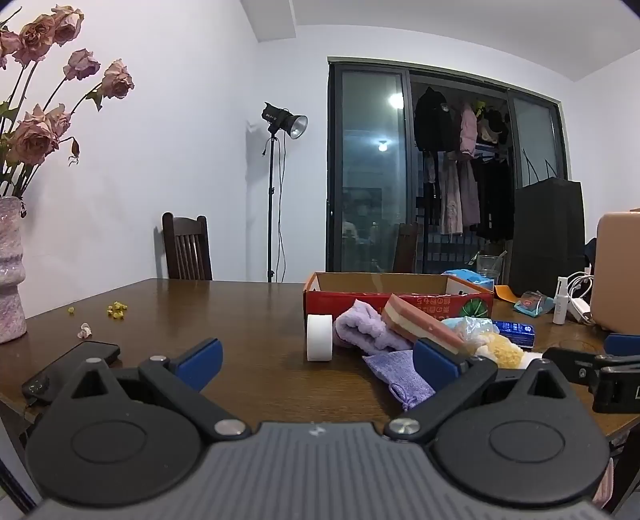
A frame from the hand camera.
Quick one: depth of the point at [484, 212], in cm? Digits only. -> 308.5
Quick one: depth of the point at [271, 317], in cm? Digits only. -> 55.7
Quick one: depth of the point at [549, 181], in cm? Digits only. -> 54.8
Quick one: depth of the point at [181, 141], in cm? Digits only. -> 107.5
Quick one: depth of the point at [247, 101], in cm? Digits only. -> 189.2
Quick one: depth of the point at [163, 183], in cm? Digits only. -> 98.1
